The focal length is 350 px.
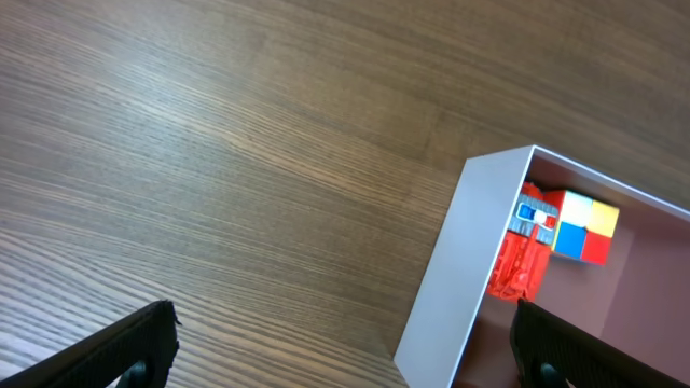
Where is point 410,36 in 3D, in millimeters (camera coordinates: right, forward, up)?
(57, 307, 140)

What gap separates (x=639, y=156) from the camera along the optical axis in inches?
13.28

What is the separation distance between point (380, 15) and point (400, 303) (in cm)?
25.2

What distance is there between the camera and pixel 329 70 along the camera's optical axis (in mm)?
298

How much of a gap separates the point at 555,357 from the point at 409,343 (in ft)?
0.745

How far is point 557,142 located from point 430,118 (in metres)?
0.126

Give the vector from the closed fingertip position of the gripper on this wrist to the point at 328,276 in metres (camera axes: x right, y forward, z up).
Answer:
(-0.014, 0.201, -0.035)

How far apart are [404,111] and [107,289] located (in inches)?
11.15

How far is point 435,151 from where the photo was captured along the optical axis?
30.9 centimetres

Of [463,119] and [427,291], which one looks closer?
[427,291]

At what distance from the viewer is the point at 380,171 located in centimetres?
30.3

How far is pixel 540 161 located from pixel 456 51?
5.34 inches

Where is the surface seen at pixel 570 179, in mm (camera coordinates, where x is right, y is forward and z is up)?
(163, 252, 12)

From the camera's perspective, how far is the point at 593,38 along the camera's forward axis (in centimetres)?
33.2

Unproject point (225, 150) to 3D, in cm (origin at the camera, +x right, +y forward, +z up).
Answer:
(-9.8, 28.6, 3.7)

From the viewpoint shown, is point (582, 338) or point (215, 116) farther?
point (215, 116)

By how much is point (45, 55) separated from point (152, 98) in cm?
8.4

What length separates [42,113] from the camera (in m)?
0.268

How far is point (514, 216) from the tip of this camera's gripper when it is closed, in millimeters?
191

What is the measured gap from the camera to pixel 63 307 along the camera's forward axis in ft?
0.882

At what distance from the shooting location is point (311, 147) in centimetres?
29.5

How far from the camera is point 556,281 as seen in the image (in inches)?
12.71

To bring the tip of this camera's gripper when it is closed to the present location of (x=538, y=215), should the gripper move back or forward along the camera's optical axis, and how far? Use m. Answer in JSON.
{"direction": "forward", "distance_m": 0.146}

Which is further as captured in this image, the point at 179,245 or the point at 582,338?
the point at 179,245

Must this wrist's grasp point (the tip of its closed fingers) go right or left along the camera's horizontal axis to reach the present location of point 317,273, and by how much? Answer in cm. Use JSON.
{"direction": "left", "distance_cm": 2.3}
